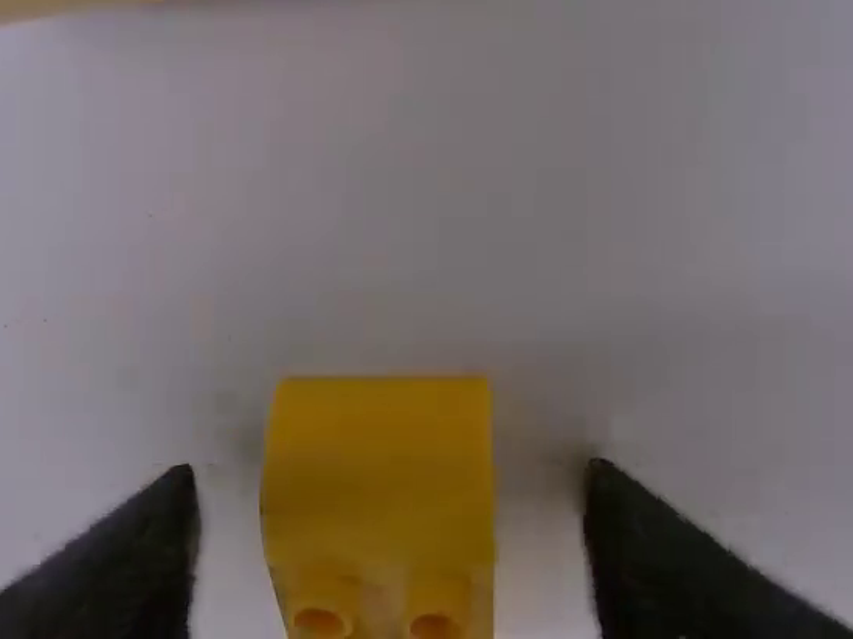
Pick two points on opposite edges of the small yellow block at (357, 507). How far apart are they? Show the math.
Physical span ≈ 3.0 cm
Edge pixels: (259, 507), (492, 507)
Span in the image = 492 - 259 = 233 px
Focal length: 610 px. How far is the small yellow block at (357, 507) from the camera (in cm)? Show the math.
Depth = focal length * physical span / span in the image = 610 * 3.0 / 233 = 7.9 cm
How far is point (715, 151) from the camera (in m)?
0.070
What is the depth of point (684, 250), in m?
0.077
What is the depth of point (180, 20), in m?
0.069
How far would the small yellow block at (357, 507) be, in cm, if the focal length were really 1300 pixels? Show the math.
Depth = focal length * physical span / span in the image = 1300 * 3.0 / 233 = 16.7 cm
